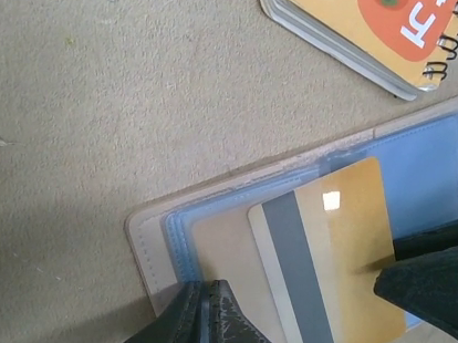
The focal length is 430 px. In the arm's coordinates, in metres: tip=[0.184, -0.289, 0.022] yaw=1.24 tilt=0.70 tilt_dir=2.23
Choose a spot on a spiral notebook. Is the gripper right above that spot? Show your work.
Spiral notebook: at (385, 9)
Going straight down, the gripper lands at: (195, 279)
Offset right in the picture ≈ 0.065 m
Offset up in the picture ≈ 0.093 m
Picture right, in the arm's axes = (cos(yaw), sin(yaw)) = (cos(1.24), sin(1.24)) = (0.325, 0.946)
Picture up, in the arm's axes = (-sin(yaw), cos(yaw)) = (-0.946, 0.325)
Move = offset right * picture right + offset up * picture up = 0.065 * (0.325, 0.946) + 0.093 * (-0.946, 0.325) = (-0.067, 0.092) m
Target = tip + move = (0.184, -0.289) + (-0.067, 0.092) = (0.117, -0.197) m
Distance to move = sqrt((-0.067)^2 + 0.092^2) = 0.114 m
Lined up (within 0.02 m)? 0.114 >= 0.02, so no
